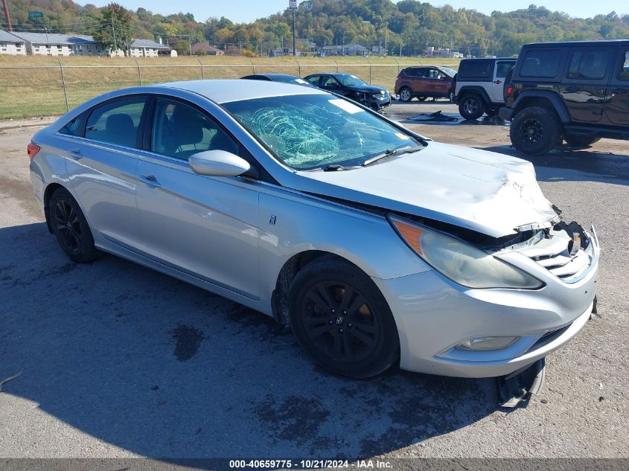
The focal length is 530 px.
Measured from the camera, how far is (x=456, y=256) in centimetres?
264

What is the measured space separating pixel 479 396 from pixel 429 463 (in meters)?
0.64

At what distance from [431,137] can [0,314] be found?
1112 cm

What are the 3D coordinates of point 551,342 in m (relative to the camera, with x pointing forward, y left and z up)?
(2.74, -1.23, -0.56)

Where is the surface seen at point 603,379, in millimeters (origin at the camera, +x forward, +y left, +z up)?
(3074, -1684, -842)

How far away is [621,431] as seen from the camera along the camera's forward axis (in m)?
2.65

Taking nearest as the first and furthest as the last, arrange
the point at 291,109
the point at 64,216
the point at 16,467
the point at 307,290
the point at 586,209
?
the point at 16,467 → the point at 307,290 → the point at 291,109 → the point at 64,216 → the point at 586,209

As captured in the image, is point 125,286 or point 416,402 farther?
point 125,286

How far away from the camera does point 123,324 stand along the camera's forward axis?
3.85 metres

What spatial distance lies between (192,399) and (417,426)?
1252mm

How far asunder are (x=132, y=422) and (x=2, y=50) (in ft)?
293

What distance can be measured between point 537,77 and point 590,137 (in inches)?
75.4

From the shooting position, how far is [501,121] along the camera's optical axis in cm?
1722

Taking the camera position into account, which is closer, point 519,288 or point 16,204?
point 519,288

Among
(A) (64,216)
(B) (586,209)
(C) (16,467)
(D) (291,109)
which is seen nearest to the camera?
(C) (16,467)

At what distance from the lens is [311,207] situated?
3.04 meters

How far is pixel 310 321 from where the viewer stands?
10.3 ft

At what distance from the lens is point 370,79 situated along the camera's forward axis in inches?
1182

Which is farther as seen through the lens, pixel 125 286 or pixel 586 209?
pixel 586 209

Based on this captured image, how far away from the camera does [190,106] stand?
12.6ft

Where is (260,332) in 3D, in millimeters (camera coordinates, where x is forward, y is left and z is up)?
(3693, 376, -683)

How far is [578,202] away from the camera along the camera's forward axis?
6.95 metres

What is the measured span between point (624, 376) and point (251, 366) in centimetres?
222
